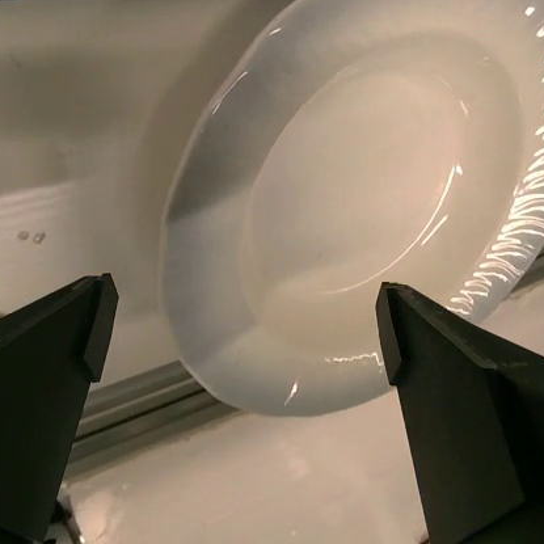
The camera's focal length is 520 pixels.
Question: Tell me whether the plate at (392,136) is left or right of the end effector.
Answer: Right

Question: The plate at (392,136): still ahead of the fingertips after they advance 130 mm in the direction they face? (yes/no)
Answer: No

